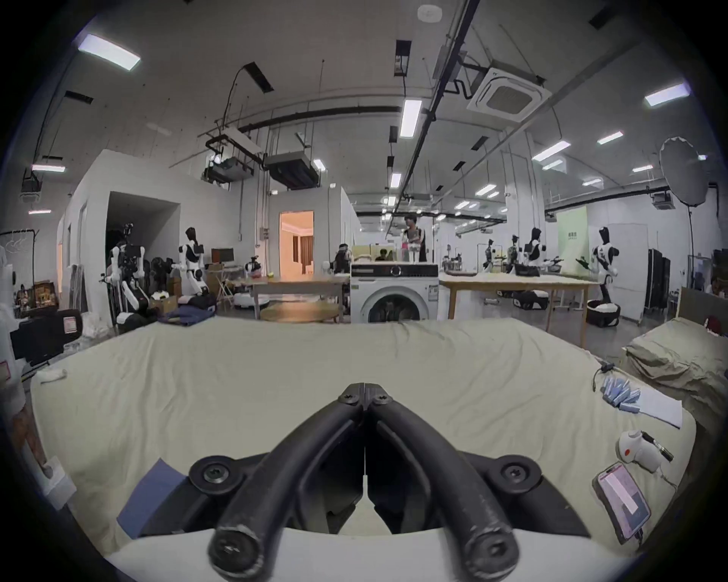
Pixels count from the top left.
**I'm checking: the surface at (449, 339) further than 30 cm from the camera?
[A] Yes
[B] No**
A

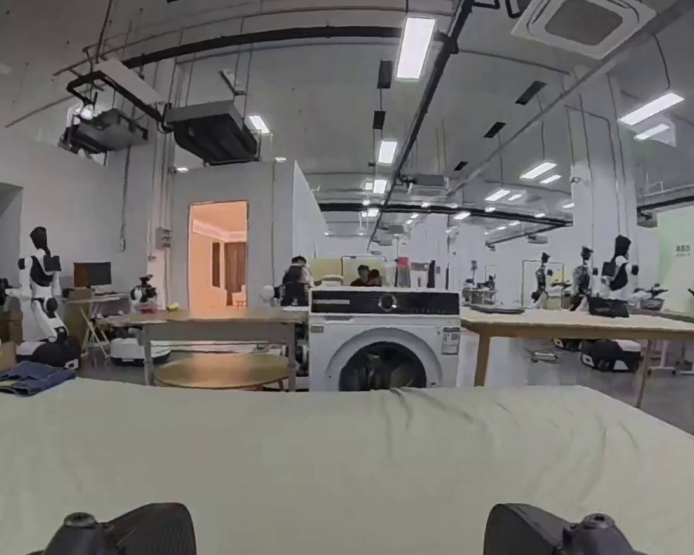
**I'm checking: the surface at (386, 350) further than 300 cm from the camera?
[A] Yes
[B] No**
B

